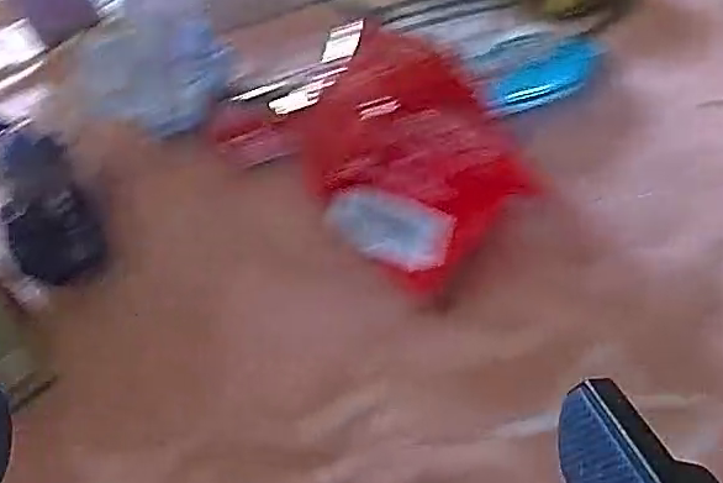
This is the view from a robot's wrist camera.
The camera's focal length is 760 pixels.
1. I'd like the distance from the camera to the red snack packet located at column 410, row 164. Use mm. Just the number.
217
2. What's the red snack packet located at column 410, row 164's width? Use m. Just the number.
0.063
